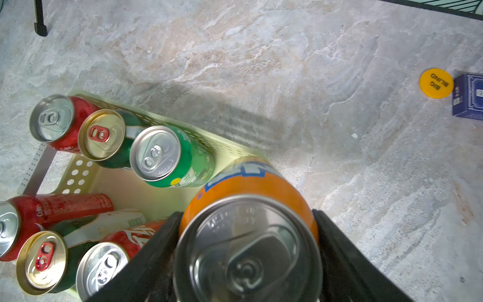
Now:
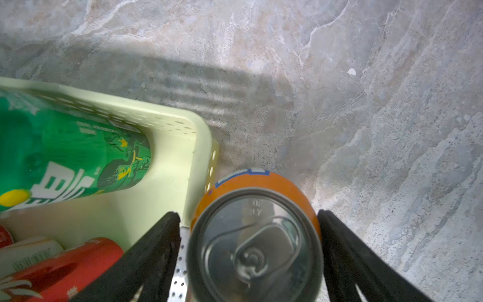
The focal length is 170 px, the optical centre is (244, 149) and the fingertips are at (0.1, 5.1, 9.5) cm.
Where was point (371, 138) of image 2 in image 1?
[364, 183]
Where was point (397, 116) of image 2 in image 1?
[383, 171]
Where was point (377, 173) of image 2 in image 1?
[365, 207]
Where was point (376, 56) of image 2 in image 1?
[372, 128]
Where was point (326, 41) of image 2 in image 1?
[339, 112]
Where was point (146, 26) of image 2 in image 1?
[222, 83]
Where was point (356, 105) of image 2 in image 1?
[355, 158]
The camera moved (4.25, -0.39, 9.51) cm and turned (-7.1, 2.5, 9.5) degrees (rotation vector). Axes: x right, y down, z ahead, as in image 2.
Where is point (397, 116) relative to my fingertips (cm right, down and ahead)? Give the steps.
Match in image 1: (383, 171)
Lens distortion: small
With the camera's turn undone = (383, 171) rotated by (7.1, -2.5, -9.5) degrees = (371, 128)
Shift in x = 371 - 397 = -26 px
Pixels from centre = 371 - 244 = 127 px
Depth = (focal length × move right - pixels from centre × move ahead) / shift = (170 × 4.25 - 127 × 9.51) / (-26) = (722.5 - 1207.77) / (-26) = -485.27 / (-26) = 18.7 cm
Right of the camera ≈ 16.8 cm
Down from the camera ≈ -3.3 cm
Offset = (right, down, depth) - fingertips = (16.8, -3.3, 18.7) - (0.1, 5.1, 9.5) = (16.7, -8.4, 9.2) cm
Between the fingers? no
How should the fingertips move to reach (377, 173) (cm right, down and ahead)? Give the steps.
Match in image 1: (365, 207)
Lens distortion: small
With the camera's turn undone = (365, 207) rotated by (7.1, -2.5, -9.5) degrees = (357, 164)
Shift in x = 357 - 377 = -20 px
Pixels from centre = 357 - 244 = 113 px
Depth = (focal length × move right - pixels from centre × move ahead) / shift = (170 × 4.25 - 113 × 9.51) / (-20) = (722.5 - 1074.63) / (-20) = -352.13 / (-20) = 17.6 cm
Right of the camera ≈ 13.8 cm
Down from the camera ≈ 2.3 cm
Offset = (right, down, depth) - fingertips = (13.8, 2.3, 17.6) - (0.1, 5.1, 9.5) = (13.7, -2.8, 8.1) cm
Between the fingers? no
